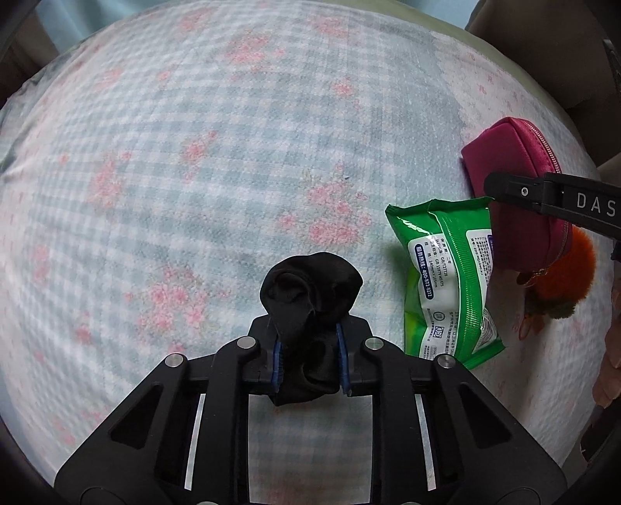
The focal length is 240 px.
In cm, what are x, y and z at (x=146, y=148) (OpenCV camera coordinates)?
(-11.9, -6.4, 13.5)

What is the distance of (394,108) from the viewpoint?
159 mm

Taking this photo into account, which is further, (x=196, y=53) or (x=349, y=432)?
(x=196, y=53)

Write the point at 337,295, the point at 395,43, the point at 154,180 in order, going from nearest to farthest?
the point at 337,295, the point at 154,180, the point at 395,43

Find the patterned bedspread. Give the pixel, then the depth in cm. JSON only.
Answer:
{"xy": [194, 155], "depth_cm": 13.7}

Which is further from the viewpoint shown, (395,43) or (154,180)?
(395,43)

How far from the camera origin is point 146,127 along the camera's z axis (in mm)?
138

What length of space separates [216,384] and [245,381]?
0.037ft

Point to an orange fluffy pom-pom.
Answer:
(571,272)

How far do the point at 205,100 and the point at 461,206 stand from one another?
0.614 feet

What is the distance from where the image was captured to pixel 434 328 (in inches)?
4.33

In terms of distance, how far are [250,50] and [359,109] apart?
113 millimetres

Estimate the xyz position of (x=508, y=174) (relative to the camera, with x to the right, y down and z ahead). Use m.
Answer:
(0.119, -0.038, 0.104)

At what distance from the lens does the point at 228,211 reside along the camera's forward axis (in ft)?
0.43

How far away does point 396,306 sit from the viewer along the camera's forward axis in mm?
132

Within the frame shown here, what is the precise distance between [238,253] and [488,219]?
0.15 m

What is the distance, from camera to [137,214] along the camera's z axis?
0.13 metres

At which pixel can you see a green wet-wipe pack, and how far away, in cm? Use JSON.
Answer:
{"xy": [446, 280], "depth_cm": 10.2}

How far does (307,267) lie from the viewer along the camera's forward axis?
9.9cm

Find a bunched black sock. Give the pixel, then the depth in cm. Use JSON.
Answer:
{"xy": [311, 291], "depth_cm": 9.4}

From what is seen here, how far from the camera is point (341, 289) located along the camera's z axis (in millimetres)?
99
